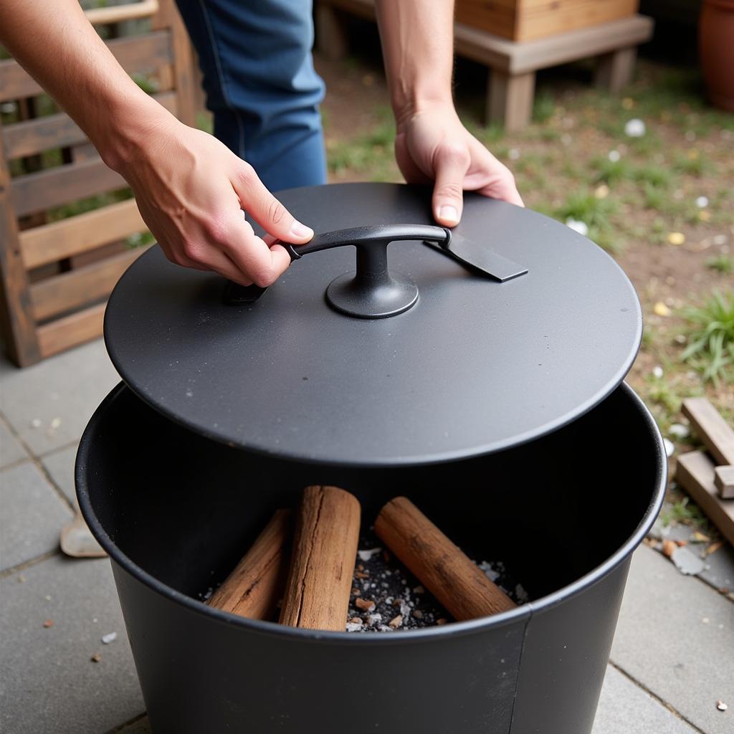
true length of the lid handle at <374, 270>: 21.0 cm
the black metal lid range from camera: 86.5 cm
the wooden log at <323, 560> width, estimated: 4.7 cm
